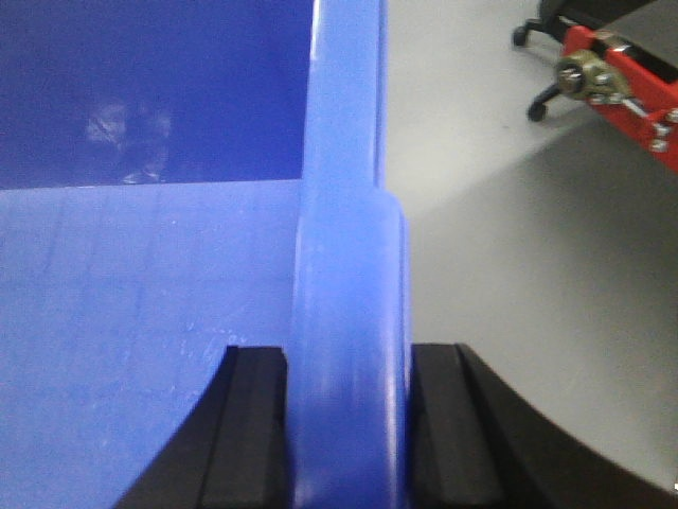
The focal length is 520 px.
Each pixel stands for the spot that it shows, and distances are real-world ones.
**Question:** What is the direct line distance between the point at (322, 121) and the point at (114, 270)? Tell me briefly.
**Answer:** ~9 inches

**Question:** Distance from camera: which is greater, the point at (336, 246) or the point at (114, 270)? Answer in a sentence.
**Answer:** The farther one is the point at (114, 270).

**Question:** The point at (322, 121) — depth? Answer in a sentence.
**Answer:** It's 5 inches away.

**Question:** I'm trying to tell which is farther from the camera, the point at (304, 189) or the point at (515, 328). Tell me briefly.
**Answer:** The point at (515, 328), I'd say.

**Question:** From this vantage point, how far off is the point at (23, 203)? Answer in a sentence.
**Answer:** It's 13 inches away.

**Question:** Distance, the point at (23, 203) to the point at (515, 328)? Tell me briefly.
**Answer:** Best guess: 36 inches.

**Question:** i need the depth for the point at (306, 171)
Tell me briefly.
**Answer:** Close to 5 inches.

